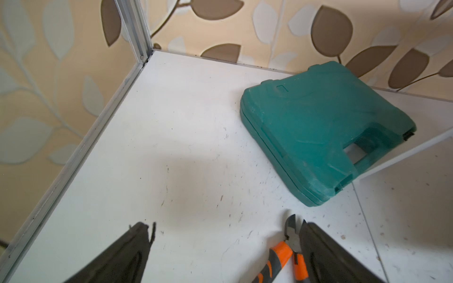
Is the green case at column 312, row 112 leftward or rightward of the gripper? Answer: Right
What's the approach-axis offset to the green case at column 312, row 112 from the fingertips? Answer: 0.173 meters
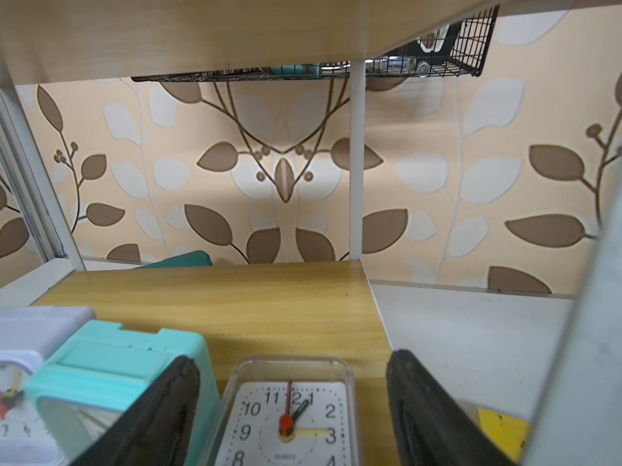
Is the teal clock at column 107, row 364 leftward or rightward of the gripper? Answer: Left
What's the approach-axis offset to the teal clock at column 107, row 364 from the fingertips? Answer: 0.005 meters
